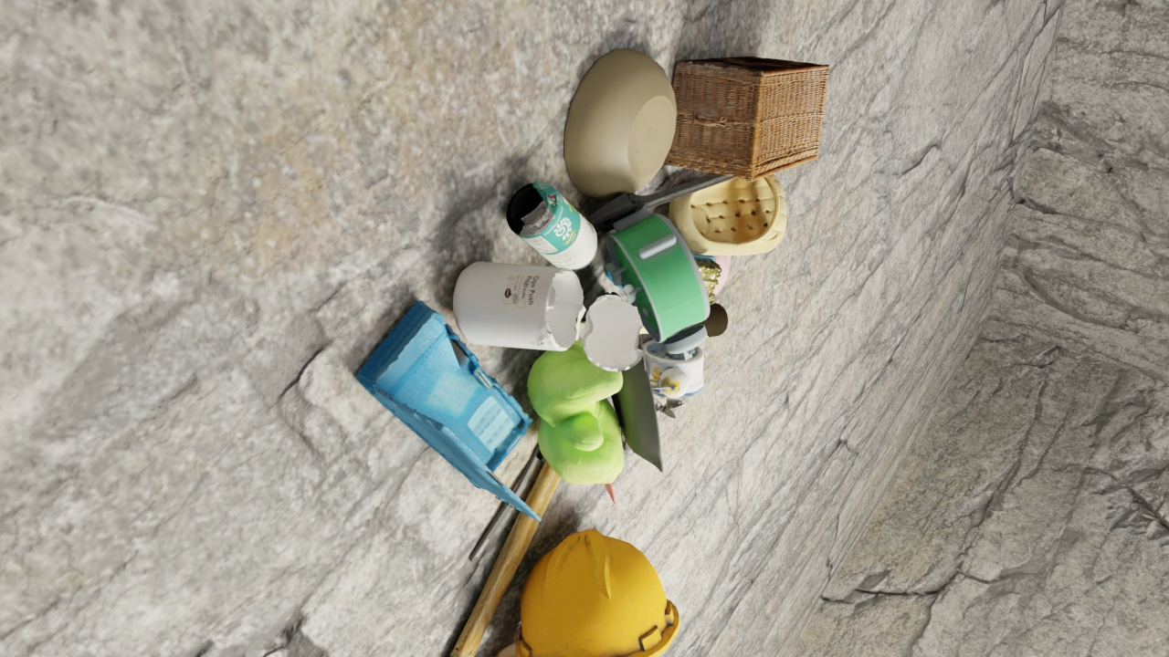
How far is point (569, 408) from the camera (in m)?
0.852
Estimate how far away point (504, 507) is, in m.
0.955
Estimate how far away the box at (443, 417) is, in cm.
77.1
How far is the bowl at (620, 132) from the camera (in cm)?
84.0
